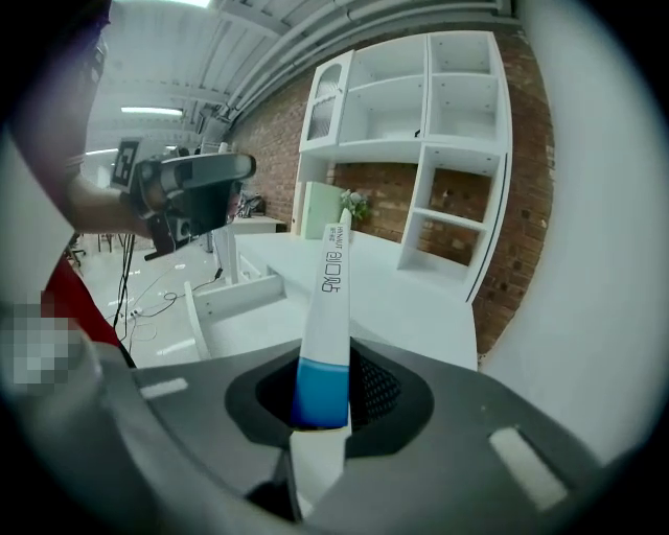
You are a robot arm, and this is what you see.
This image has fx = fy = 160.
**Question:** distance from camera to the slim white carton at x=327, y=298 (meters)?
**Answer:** around 0.100 m

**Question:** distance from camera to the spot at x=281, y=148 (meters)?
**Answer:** around 1.473 m

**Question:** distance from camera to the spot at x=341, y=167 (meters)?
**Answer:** around 1.041 m

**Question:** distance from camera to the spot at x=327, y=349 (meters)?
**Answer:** around 0.079 m

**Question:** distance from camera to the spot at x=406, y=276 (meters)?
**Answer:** around 0.564 m

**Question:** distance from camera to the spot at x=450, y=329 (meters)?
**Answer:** around 0.306 m

